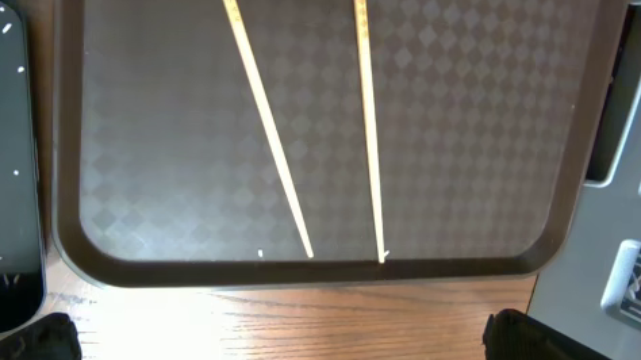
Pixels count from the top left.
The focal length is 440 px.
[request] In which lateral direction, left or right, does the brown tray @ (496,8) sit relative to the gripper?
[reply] right
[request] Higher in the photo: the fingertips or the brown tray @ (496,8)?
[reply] the brown tray @ (496,8)
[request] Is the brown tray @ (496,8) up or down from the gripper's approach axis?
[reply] up
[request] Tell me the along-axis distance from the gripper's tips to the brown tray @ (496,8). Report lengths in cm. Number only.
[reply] 28.1
